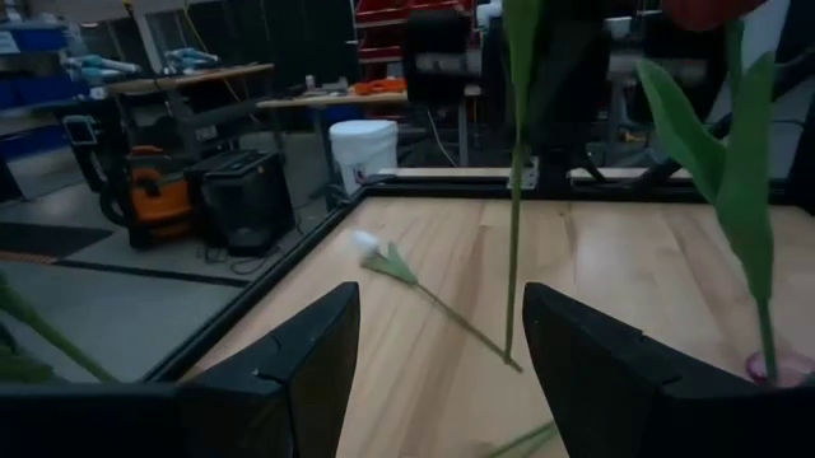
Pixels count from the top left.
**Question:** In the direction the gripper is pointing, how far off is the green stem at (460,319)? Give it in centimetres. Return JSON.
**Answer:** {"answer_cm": 31}

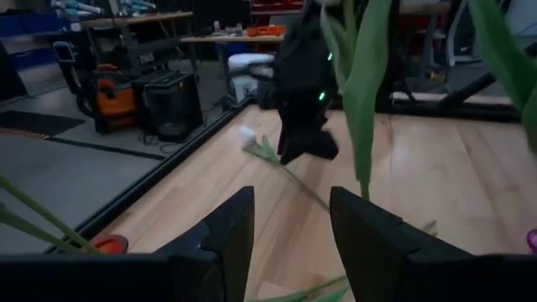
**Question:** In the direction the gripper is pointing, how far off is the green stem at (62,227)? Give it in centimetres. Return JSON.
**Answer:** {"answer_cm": 6}

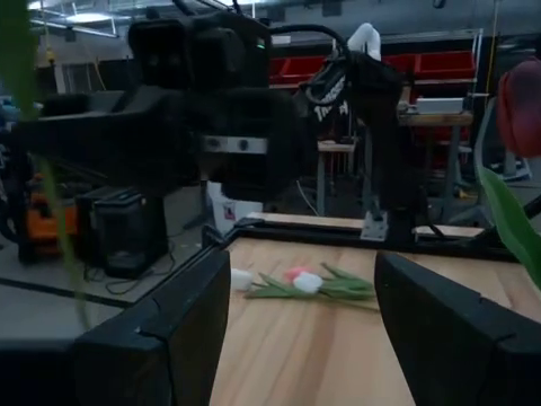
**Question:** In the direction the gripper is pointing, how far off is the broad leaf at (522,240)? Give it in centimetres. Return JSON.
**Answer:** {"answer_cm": 8}

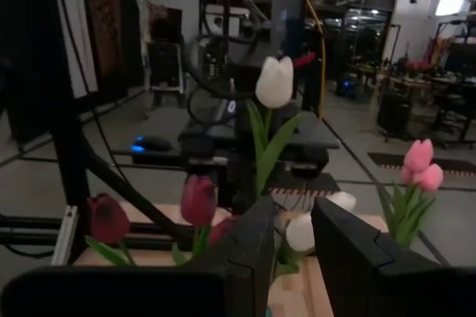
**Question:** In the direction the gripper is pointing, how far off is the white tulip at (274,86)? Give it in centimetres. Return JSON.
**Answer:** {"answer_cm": 21}

